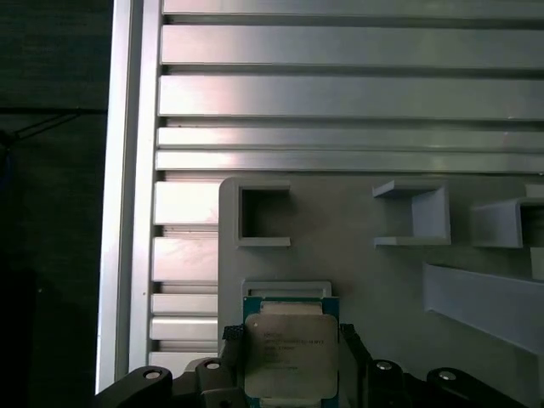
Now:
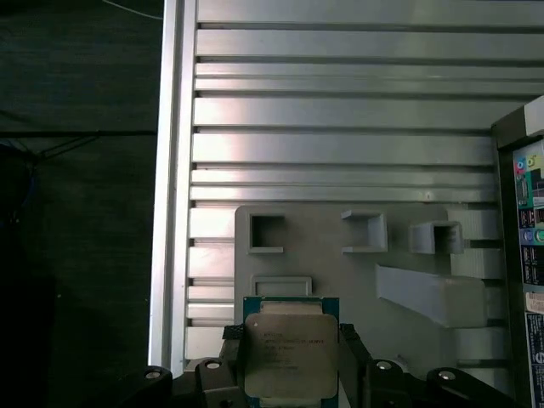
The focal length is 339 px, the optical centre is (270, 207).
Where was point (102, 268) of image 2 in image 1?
[86, 260]
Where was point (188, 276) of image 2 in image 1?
[152, 279]
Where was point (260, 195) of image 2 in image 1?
[257, 163]
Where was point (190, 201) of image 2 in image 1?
[157, 171]
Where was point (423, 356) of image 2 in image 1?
hidden
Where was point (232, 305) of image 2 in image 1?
[215, 321]
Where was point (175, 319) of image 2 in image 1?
[134, 340]
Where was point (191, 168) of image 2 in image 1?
[158, 125]
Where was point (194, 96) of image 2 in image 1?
[161, 22]
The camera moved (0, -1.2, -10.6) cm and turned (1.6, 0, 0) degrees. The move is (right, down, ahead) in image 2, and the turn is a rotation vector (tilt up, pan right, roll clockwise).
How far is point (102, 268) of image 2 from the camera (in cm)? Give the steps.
Match in image 1: (86, 260)
Lens distortion: small
Without the rotation = (86, 260) rotated by (-1.6, 0, 0) degrees = (85, 270)
Disparity in x = 85 - 102 = -17 px
Pixels from centre = 85 - 270 = -185 px
Depth = (focal length * move right - pixels from centre * move ahead) / disparity = (339 * 0 - (-185) * (-10.6)) / (-17) = (0 - 1961) / (-17) = -1961 / (-17) = 115.4 cm
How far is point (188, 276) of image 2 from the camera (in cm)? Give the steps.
Match in image 1: (152, 279)
Lens distortion: small
Without the rotation = (152, 279) rotated by (-1.6, 0, 0) degrees = (151, 289)
Disparity in x = 151 - 188 = -37 px
Pixels from centre = 151 - 270 = -119 px
Depth = (focal length * move right - pixels from centre * move ahead) / disparity = (339 * 0 - (-119) * (-10.6)) / (-37) = (0 - 1261.4) / (-37) = -1261.4 / (-37) = 34.1 cm
